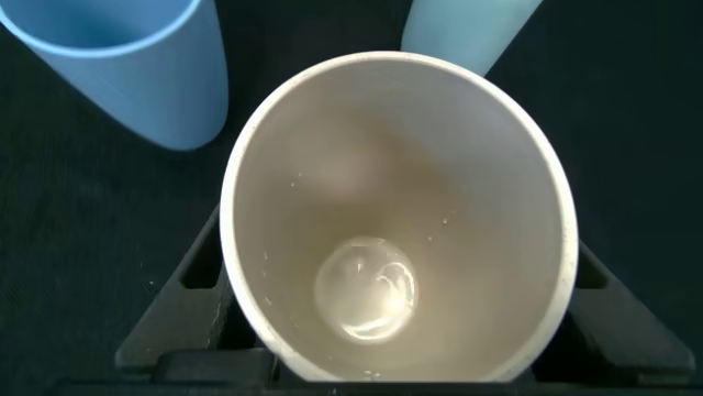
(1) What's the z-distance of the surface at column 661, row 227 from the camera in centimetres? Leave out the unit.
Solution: 23.8
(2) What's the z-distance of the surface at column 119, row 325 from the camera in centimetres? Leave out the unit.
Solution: 19.0
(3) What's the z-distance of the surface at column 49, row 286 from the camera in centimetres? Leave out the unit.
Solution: 19.4
